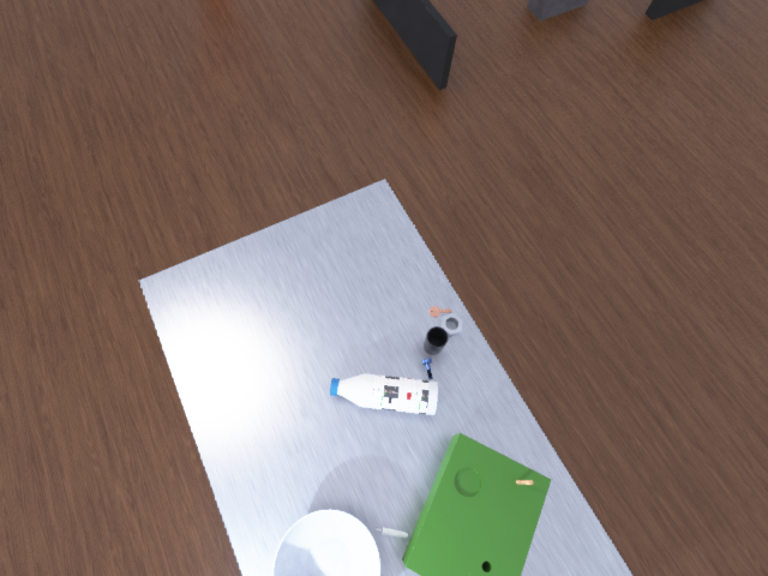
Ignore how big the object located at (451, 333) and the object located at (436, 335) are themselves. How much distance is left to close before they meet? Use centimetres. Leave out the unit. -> 1.4
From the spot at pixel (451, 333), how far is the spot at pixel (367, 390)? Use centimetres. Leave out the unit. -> 19.8
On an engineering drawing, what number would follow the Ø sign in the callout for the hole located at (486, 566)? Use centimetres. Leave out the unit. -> 1.4
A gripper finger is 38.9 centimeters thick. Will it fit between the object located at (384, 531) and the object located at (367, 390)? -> no
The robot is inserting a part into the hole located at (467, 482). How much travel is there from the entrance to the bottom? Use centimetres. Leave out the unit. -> 0.4
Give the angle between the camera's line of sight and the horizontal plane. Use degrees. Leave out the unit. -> 67
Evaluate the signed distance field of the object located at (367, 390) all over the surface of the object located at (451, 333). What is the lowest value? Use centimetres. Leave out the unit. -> 9.7
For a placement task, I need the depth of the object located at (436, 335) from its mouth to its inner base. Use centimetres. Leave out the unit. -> 5.3
